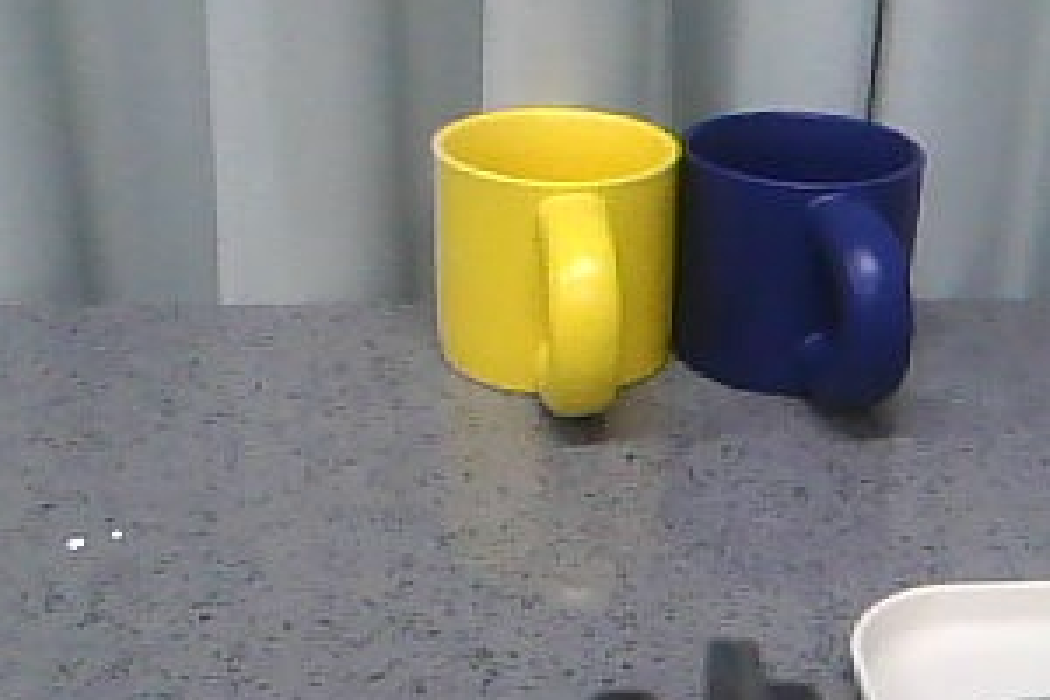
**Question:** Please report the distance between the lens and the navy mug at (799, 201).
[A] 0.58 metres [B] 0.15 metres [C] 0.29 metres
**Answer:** [A]

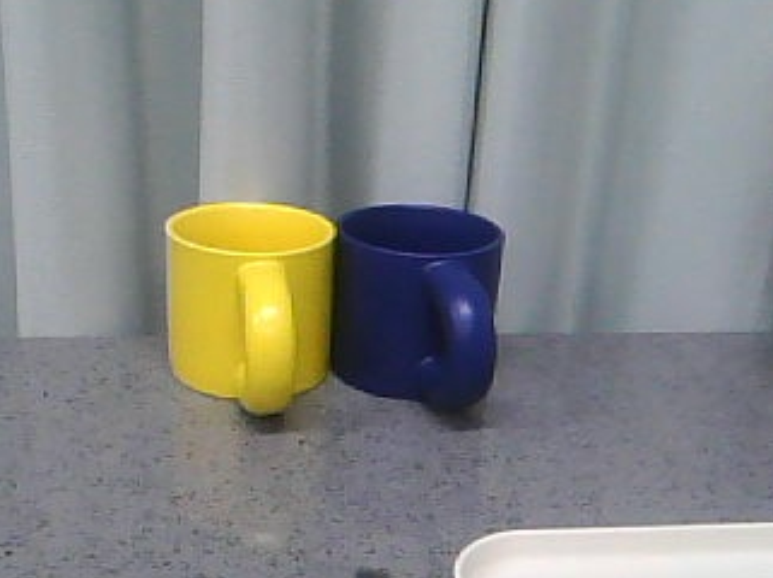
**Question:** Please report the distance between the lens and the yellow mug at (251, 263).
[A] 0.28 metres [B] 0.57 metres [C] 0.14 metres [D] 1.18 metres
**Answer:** [B]

